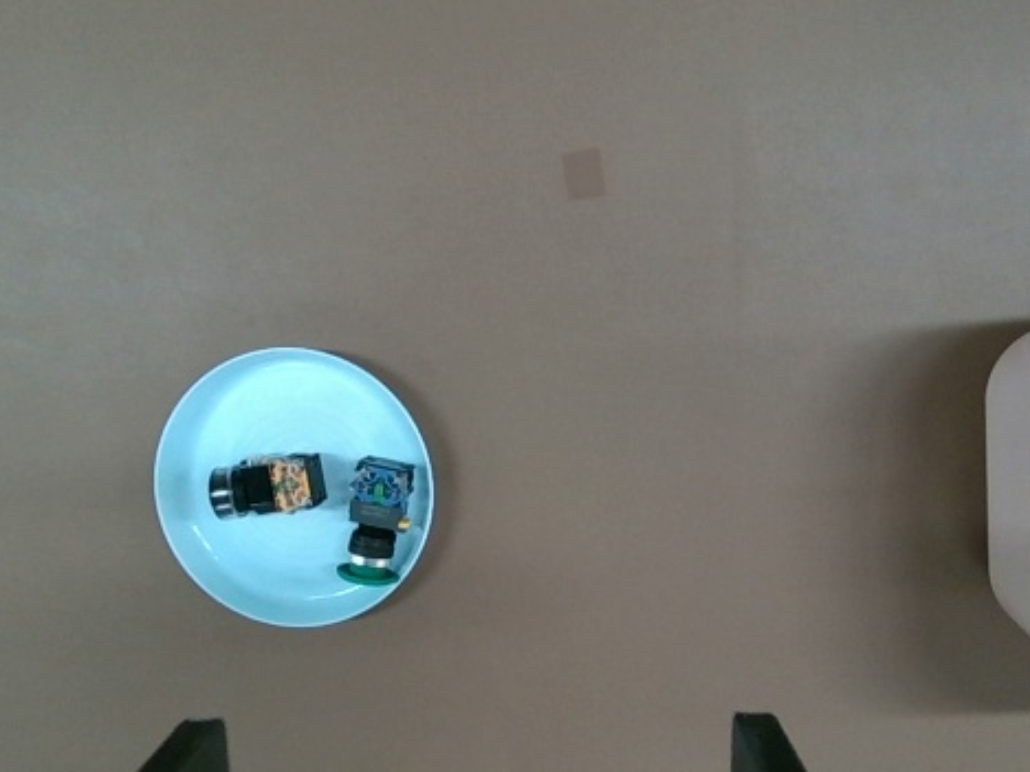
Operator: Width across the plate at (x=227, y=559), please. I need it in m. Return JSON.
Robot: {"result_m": 0.188}
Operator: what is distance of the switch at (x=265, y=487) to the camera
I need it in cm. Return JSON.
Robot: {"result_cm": 54.7}
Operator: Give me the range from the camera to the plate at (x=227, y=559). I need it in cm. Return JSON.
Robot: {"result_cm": 58.3}
